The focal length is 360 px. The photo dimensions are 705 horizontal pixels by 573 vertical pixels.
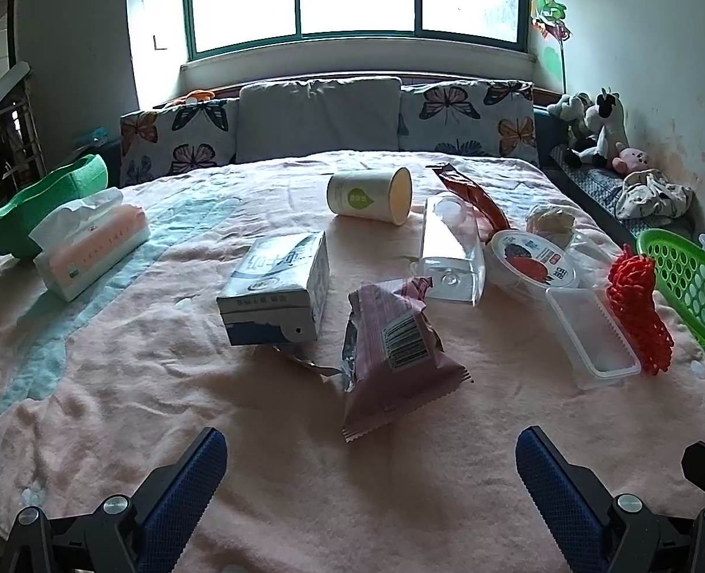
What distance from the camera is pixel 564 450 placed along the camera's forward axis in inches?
6.92

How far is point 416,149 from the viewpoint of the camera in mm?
1210

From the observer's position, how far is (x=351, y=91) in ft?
3.74

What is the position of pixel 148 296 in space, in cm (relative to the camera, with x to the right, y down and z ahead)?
(-21.4, 0.5, 33.3)

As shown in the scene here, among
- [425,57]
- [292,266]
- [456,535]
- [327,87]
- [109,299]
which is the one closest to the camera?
[456,535]

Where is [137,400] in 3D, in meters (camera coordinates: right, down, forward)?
(-0.161, 0.079, 0.221)

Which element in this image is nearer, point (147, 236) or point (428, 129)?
point (147, 236)

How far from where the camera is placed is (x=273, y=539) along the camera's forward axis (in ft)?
0.48

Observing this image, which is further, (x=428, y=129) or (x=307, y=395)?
(x=428, y=129)

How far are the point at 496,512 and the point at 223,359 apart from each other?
0.697ft

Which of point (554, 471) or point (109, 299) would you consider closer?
point (554, 471)

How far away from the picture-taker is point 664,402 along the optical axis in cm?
19.0

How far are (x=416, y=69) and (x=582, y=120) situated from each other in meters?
0.97

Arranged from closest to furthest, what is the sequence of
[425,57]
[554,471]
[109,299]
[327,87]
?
1. [554,471]
2. [109,299]
3. [327,87]
4. [425,57]

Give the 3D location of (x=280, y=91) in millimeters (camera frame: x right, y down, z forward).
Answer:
(-265, -719, 1156)

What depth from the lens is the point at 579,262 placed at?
0.31 metres

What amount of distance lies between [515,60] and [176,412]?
231.9cm

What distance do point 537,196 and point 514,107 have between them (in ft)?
3.01

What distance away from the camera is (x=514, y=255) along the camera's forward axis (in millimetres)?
283

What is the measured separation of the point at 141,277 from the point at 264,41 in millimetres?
2031

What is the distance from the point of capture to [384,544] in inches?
5.66

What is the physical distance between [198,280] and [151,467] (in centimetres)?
21.0

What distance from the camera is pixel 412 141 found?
1.20 meters
